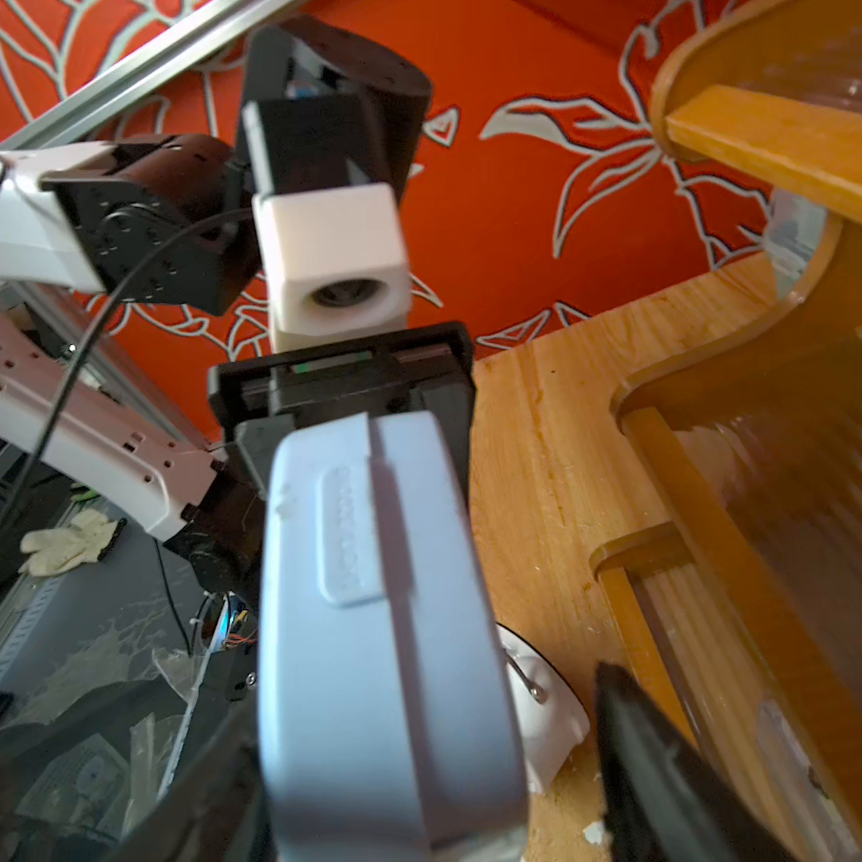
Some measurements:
The TCP must translate sideways to align with the clock at <388, 636>, by 10 mm to the left.
In the wrist camera image, the vertical offset of the clock at <388, 636> from the gripper's pointing line is 20 mm up.
